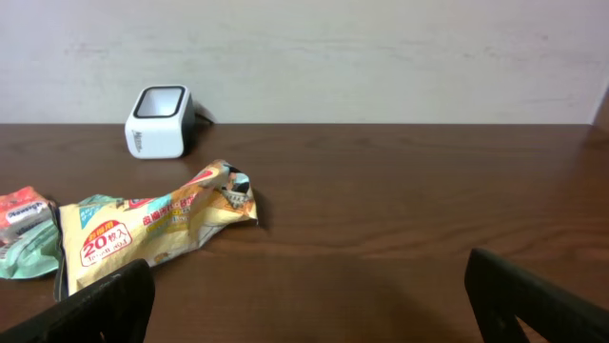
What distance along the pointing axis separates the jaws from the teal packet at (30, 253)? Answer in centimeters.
About 15.2cm.
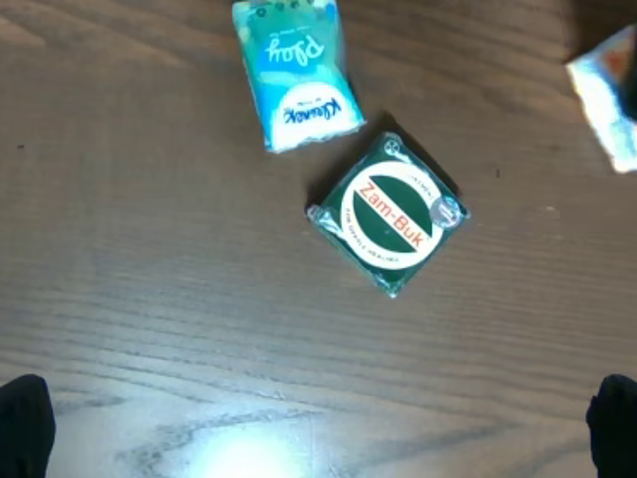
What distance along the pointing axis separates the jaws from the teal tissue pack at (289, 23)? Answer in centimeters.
About 21.7cm.
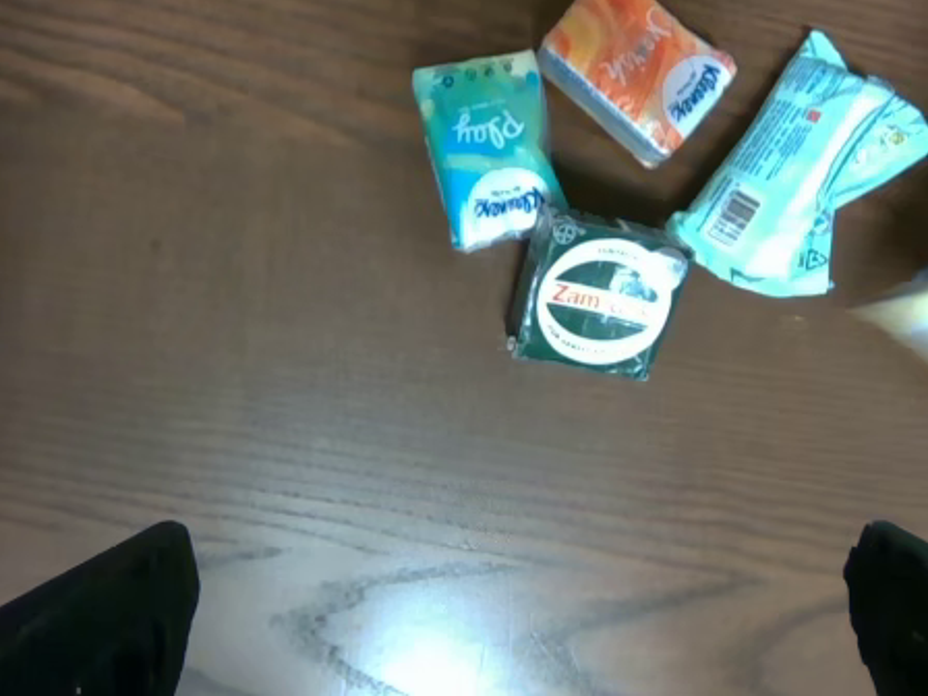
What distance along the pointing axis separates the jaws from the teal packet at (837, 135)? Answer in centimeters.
About 22.6cm.
